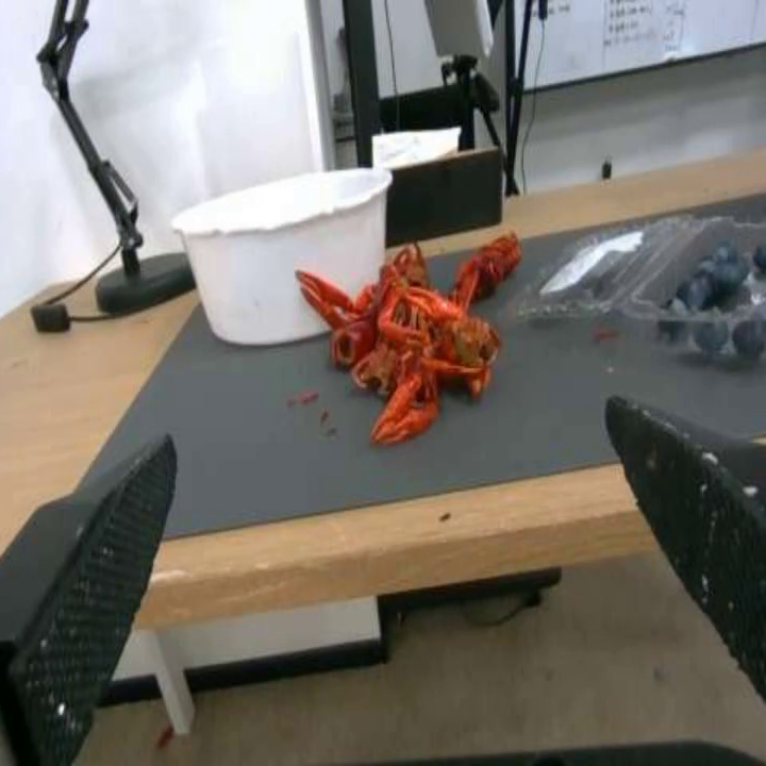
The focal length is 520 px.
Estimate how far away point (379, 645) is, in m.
1.15
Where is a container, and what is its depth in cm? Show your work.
Location: (314, 221)
Opposite edges: (197, 284), (384, 234)
Size in pixels = √((384 - 197)² + (284 - 234)²) = 194 px
True size ≈ 17.9 cm
Distance = focal length · true size / size in pixels = 520 · 17.9 / 194 = 48.0 cm
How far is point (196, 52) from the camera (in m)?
0.78
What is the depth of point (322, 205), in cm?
61.8
